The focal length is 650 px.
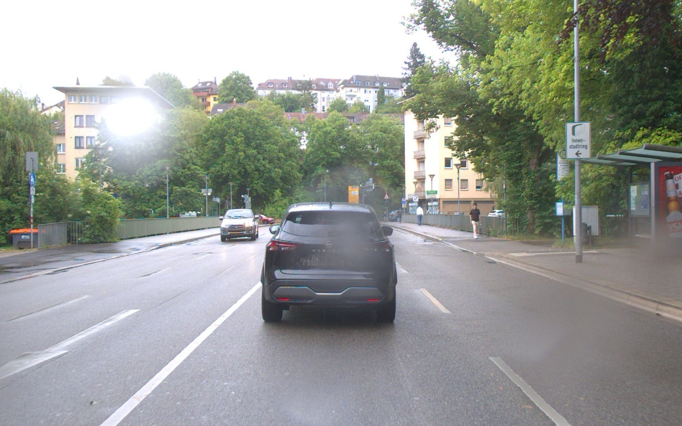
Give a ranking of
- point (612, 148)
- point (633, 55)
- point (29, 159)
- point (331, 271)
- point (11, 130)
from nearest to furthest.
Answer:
point (331, 271) → point (633, 55) → point (612, 148) → point (29, 159) → point (11, 130)

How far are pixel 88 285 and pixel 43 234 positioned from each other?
14.5 m

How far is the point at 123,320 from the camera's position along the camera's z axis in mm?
9553

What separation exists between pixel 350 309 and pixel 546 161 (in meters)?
25.6

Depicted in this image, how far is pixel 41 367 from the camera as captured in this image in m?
6.63

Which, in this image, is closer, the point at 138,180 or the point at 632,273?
the point at 632,273

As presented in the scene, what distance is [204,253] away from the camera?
2532 cm

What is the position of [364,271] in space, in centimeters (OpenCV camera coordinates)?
(29, 69, 797)

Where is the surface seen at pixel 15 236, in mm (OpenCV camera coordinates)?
(-14392, 996, 28882)

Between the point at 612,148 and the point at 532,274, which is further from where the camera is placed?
the point at 612,148

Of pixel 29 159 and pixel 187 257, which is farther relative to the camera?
pixel 29 159

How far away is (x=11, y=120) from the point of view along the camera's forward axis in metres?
29.0

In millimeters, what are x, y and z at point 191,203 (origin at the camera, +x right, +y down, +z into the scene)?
(-17328, -1113, 75153)

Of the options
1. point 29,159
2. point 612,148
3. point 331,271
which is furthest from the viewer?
point 29,159

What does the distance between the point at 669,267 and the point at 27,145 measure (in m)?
26.6

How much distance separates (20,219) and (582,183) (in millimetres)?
23397

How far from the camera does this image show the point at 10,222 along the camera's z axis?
28850 millimetres

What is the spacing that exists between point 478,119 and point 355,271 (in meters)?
28.7

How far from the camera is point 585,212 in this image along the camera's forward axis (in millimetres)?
21633

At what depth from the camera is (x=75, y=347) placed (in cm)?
759

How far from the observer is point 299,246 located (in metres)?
7.96

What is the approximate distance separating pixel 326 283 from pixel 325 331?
57 cm

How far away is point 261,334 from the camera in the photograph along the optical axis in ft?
26.1
